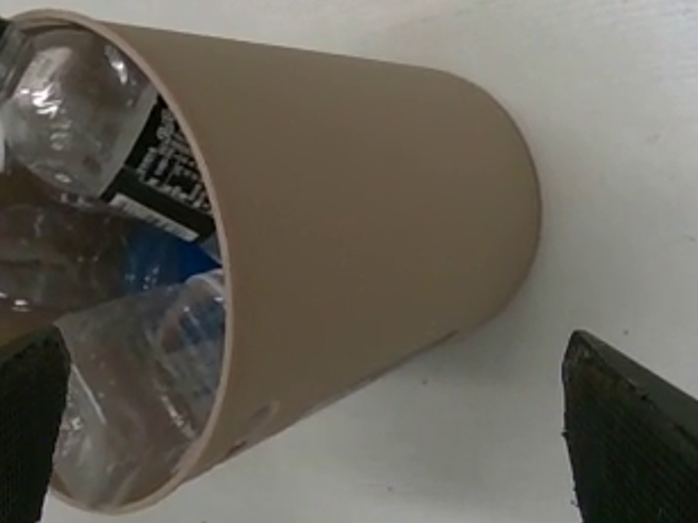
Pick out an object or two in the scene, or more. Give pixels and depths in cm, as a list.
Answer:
- black-capped bottle (55,101): 30.5 cm

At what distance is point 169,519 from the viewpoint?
2.382 feet

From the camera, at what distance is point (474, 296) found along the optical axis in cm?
44.0

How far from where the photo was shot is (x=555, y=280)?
480 millimetres

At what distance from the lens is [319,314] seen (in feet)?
1.063

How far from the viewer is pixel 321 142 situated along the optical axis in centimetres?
33.7

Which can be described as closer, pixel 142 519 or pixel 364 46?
pixel 364 46

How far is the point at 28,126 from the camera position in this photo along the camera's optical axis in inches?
12.14

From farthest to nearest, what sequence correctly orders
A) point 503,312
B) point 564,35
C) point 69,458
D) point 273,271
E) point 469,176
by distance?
1. point 503,312
2. point 564,35
3. point 469,176
4. point 69,458
5. point 273,271

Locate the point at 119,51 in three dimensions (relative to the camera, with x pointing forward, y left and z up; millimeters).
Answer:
(305, 79, 72)

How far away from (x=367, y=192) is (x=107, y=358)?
0.117 meters

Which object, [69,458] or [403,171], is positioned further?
[403,171]

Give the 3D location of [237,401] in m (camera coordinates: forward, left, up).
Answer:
(0.300, 0.037, -0.047)

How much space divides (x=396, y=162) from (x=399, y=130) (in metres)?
0.022

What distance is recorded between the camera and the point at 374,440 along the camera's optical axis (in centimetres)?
57.7

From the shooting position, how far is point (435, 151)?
405mm

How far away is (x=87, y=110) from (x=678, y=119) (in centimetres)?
27.7

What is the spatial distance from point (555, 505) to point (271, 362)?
10.26 inches
